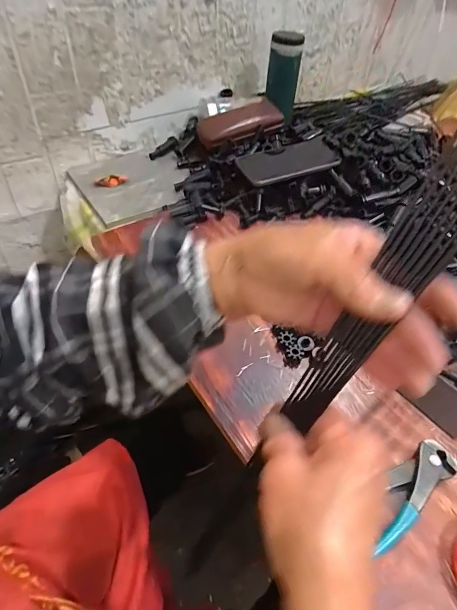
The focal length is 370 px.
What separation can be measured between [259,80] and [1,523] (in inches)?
35.56

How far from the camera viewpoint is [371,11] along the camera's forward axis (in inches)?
33.57

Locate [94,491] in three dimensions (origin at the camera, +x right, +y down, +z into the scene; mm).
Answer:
(-176, 244, 483)

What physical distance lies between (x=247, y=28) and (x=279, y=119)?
20.7 centimetres

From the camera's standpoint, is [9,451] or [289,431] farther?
[9,451]

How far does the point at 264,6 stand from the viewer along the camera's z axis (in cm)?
70.0

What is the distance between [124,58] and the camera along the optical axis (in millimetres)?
631

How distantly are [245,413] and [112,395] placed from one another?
0.14 m

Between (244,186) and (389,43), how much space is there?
2.289 feet

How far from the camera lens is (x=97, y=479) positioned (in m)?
0.50

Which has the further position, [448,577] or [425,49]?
[425,49]

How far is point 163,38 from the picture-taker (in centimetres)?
65.7

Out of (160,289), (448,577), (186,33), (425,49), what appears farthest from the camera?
(425,49)

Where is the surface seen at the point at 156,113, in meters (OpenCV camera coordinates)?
(-0.144, -0.380, 0.729)

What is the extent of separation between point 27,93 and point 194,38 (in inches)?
12.41

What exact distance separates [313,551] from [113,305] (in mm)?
180

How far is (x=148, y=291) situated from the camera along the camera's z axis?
0.24 metres

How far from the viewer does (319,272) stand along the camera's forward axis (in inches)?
8.33

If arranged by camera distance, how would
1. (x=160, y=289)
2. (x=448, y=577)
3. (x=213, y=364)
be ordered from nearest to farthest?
(x=160, y=289) → (x=448, y=577) → (x=213, y=364)

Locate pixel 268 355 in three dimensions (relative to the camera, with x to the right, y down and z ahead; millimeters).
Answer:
(44, 55, 406)

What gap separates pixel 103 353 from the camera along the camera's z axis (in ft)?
0.86

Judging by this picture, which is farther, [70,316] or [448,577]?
[448,577]

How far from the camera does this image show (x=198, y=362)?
15.64 inches
